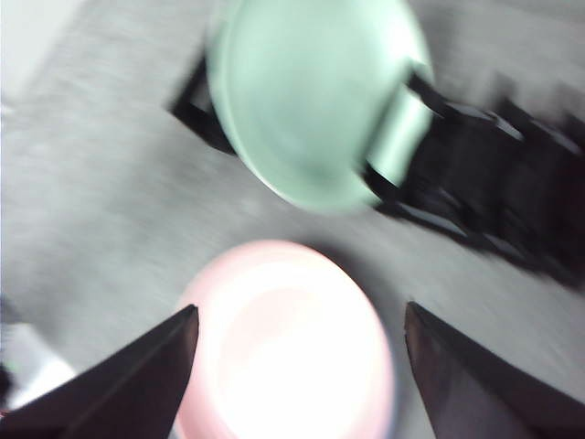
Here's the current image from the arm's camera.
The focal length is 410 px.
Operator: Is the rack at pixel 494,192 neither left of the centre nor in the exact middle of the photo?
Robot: yes
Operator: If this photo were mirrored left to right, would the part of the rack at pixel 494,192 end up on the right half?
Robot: no
